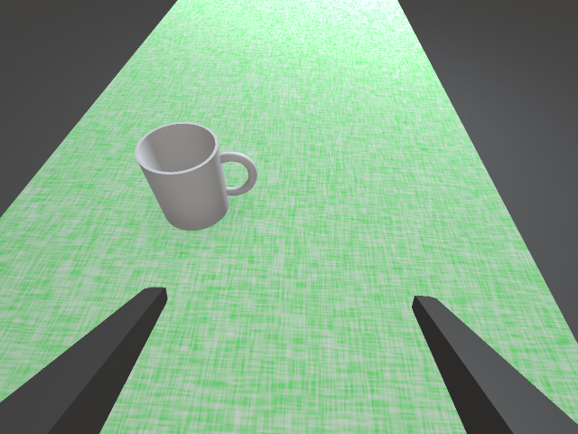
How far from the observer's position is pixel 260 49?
61.7 centimetres

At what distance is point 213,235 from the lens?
0.329m

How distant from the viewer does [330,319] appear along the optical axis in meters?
0.277

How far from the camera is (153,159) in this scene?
1.013 ft

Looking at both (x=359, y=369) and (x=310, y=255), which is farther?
(x=310, y=255)

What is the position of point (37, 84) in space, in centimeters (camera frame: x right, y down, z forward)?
(-174.4, -91.7, 199.3)

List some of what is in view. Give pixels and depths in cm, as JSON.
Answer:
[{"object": "mug", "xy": [196, 186], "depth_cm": 28.1}]

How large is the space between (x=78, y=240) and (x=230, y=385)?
0.758ft

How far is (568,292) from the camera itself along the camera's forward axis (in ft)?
3.998

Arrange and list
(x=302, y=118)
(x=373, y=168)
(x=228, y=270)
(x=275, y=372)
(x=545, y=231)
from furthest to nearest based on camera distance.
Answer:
1. (x=545, y=231)
2. (x=302, y=118)
3. (x=373, y=168)
4. (x=228, y=270)
5. (x=275, y=372)

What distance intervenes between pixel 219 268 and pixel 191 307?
0.047 metres

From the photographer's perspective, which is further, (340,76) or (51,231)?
(340,76)

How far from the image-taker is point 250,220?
34.4 centimetres

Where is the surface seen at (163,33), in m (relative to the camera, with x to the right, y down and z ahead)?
(-0.279, -0.408, 0.642)

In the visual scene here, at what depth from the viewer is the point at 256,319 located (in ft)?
0.900

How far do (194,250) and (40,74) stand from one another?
2657 millimetres

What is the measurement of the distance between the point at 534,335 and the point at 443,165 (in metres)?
0.235

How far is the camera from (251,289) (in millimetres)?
292
